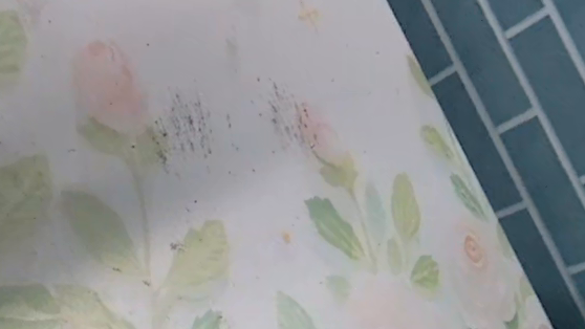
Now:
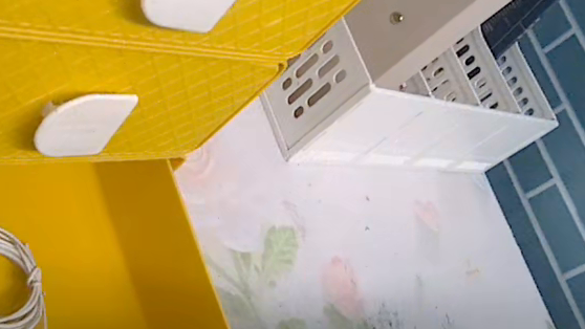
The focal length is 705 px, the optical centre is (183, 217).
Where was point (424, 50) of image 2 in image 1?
out of view
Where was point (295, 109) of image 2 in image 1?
out of view
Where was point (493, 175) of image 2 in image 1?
out of view
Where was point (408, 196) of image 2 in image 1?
out of view
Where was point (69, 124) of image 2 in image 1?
out of view
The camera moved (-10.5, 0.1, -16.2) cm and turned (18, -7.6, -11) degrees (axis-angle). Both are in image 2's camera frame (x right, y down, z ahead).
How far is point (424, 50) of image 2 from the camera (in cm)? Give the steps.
Same point in image 1: out of view, so can't triangulate
Depth by eye ≈ 49.7 cm
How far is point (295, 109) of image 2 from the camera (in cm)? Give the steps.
Same point in image 1: out of view, so can't triangulate
Depth by eye ≈ 53.9 cm
